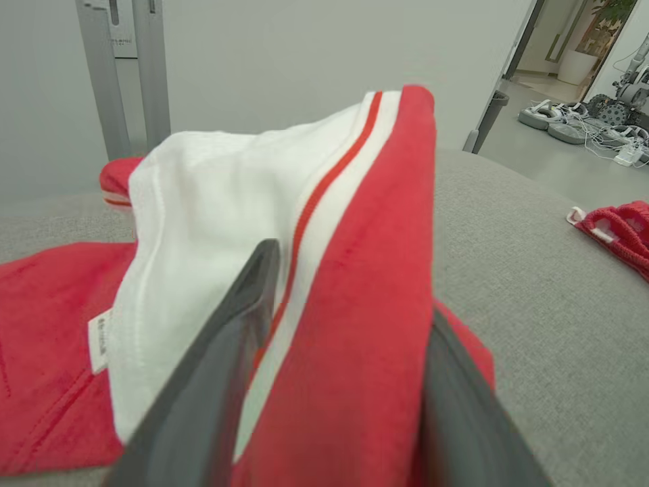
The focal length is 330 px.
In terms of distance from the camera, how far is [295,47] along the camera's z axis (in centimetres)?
56.3

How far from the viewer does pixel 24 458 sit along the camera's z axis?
11.3 cm

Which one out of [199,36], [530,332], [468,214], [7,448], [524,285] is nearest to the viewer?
[7,448]

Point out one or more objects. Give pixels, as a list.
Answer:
- garment (208, 223)

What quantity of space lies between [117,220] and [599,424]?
1.113 ft

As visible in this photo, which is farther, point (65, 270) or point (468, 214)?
point (468, 214)

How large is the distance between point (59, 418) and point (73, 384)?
13mm

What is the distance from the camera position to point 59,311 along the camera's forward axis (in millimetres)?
155

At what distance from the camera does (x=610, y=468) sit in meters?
0.168

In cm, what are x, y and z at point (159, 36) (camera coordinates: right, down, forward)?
(-23.2, -29.2, 44.3)

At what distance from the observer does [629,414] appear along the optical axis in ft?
0.649

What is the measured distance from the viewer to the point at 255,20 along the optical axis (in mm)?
501

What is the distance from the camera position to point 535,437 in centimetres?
17.2

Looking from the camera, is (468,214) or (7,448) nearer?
(7,448)

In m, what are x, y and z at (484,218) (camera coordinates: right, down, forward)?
(0.175, -0.027, 0.363)

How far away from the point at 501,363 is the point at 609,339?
0.379 ft

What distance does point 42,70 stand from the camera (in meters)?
0.393

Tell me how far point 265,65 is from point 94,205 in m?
0.414
